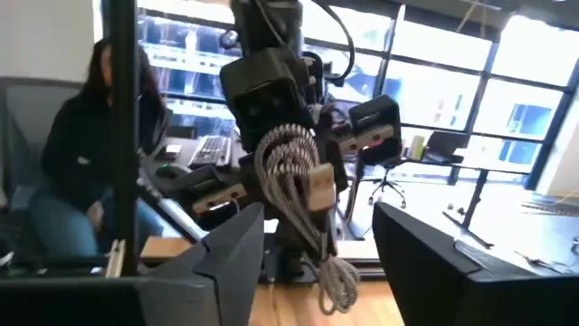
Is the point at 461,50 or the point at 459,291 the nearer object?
the point at 459,291

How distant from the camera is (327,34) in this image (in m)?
3.618

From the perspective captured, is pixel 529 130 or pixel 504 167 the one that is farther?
pixel 529 130

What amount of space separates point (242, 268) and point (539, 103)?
5.472 m

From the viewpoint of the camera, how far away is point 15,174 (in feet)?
4.109

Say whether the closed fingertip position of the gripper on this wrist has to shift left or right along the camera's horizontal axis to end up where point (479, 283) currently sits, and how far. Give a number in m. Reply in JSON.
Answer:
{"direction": "right", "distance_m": 0.024}

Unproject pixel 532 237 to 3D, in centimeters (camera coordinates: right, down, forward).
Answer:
(254.4, 79.3, 311.4)

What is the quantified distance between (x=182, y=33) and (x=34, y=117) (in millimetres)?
2212

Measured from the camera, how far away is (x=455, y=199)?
3857 mm

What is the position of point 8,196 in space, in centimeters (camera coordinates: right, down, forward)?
(-120.4, 14.0, 122.2)

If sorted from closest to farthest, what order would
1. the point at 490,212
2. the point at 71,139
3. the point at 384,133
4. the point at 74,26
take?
the point at 384,133 → the point at 71,139 → the point at 74,26 → the point at 490,212

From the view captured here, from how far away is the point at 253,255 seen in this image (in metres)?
0.087

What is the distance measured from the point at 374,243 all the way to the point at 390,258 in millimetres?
889

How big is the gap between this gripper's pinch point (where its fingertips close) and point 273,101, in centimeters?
11.8

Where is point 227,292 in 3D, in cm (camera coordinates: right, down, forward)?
(-1.5, 2.9, 6.5)

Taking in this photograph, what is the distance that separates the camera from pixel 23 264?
23.71 inches

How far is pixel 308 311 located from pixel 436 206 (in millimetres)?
3568

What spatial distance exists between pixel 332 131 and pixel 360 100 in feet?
12.258

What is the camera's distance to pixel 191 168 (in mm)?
1116

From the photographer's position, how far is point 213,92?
3.434 meters

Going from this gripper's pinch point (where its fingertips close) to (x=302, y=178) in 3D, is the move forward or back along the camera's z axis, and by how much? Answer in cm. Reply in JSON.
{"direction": "forward", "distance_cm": 4.0}

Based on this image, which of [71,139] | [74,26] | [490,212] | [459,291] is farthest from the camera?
[490,212]

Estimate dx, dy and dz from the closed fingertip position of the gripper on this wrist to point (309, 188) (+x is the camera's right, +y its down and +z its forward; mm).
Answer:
(-3, -6, 40)

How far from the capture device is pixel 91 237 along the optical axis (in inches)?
45.86

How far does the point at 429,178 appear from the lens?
4231 mm

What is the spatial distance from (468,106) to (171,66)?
12.863 feet

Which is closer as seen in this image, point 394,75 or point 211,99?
point 211,99
